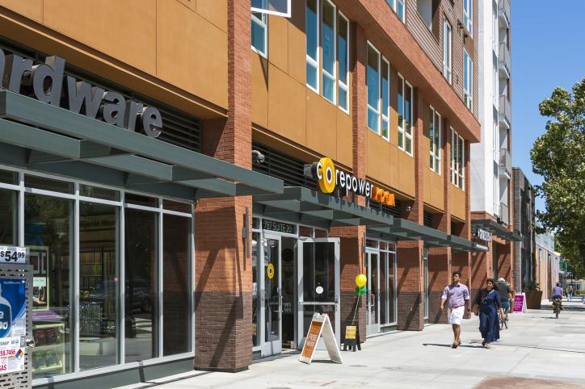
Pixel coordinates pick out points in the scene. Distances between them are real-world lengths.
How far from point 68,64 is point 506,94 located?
4543 cm

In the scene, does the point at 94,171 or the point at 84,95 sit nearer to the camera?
the point at 84,95

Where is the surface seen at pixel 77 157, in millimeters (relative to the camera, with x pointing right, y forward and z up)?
(-2690, 9759, 460)

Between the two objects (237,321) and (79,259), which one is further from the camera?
(237,321)

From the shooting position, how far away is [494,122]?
4676 cm

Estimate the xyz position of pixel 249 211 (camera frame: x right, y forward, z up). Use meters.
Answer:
(-0.82, 14.87, -0.33)

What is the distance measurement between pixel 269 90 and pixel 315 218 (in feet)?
16.1

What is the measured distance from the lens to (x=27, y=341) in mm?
9007

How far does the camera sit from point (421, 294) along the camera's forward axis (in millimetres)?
27990

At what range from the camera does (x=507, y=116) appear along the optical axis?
51.5m

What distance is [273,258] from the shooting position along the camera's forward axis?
1749cm

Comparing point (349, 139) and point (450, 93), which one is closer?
point (349, 139)

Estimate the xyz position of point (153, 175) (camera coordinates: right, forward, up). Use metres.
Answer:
(-2.02, 11.37, 0.28)

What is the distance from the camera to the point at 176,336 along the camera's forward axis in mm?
13886

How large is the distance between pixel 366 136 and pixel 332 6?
165 inches

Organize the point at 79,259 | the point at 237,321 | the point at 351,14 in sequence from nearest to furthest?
the point at 79,259 < the point at 237,321 < the point at 351,14

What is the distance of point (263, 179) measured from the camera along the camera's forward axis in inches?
513

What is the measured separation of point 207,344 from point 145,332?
1712 millimetres

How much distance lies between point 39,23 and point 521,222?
5760 cm

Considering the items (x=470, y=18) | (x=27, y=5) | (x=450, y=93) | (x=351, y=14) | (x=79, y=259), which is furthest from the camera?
(x=470, y=18)

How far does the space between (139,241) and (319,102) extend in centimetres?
757

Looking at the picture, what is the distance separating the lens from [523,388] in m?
13.1

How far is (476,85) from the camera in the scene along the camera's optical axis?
41.1 meters
